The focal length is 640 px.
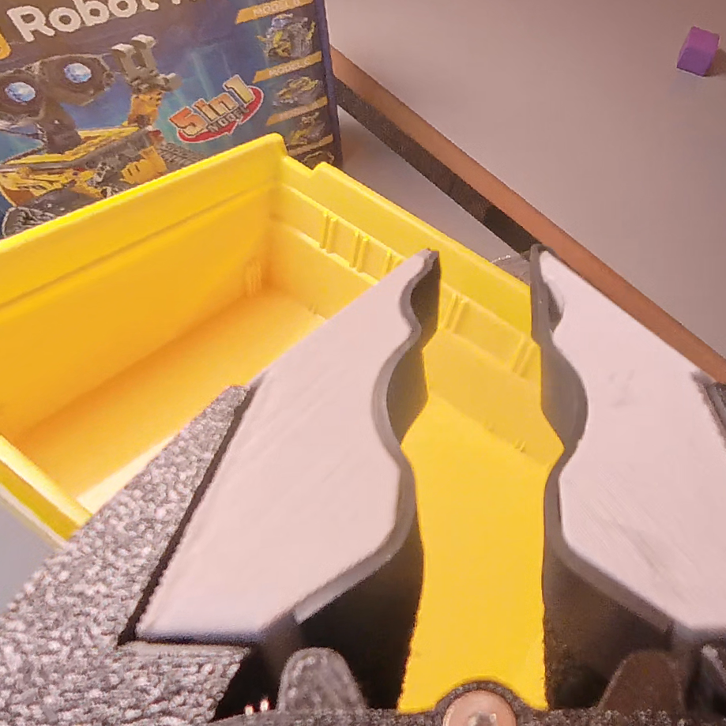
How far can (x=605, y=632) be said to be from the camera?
0.07 meters

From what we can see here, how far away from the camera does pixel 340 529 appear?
0.08 metres

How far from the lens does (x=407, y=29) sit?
0.52 m

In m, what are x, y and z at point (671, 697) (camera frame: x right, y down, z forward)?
(0.029, 0.031, 0.055)

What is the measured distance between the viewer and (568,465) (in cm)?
7.9

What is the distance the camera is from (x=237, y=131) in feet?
1.52

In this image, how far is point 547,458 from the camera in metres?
0.37

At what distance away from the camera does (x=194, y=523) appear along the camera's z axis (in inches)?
3.21

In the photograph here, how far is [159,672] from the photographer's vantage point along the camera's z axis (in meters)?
0.07

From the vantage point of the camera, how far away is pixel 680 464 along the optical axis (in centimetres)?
7.6
